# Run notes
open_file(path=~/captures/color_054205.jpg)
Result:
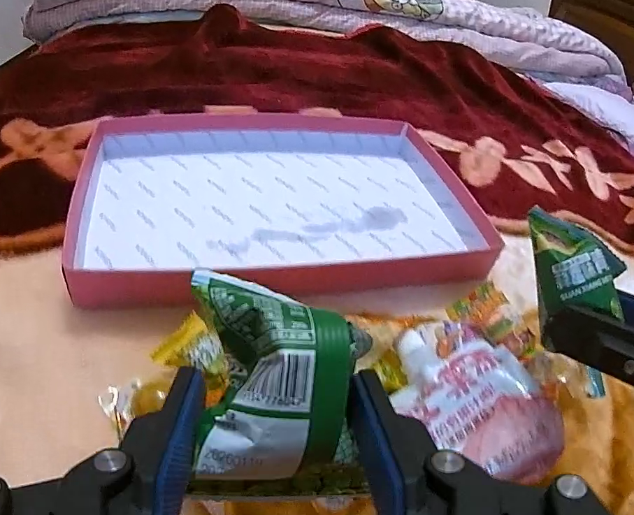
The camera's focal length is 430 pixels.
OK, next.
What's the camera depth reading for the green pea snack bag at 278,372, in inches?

Approximately 3.8 inches.

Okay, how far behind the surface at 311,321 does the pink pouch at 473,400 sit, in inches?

Approximately 2.4 inches.

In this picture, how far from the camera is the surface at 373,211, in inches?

Approximately 12.9 inches.

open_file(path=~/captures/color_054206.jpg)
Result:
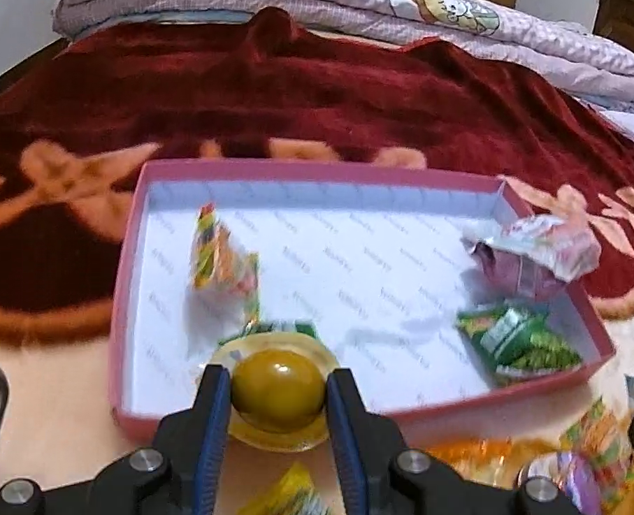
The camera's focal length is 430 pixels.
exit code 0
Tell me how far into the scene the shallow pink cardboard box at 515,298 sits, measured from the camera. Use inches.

Approximately 9.5 inches.

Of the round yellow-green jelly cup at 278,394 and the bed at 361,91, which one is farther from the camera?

The bed.

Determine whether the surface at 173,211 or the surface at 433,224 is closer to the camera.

The surface at 173,211.

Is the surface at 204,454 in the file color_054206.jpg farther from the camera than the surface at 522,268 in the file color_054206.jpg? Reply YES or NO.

NO.

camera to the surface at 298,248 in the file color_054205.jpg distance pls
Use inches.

Approximately 11.1 inches.

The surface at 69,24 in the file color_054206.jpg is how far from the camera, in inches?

Approximately 31.9 inches.

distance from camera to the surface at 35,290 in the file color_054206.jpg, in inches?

Approximately 8.3 inches.

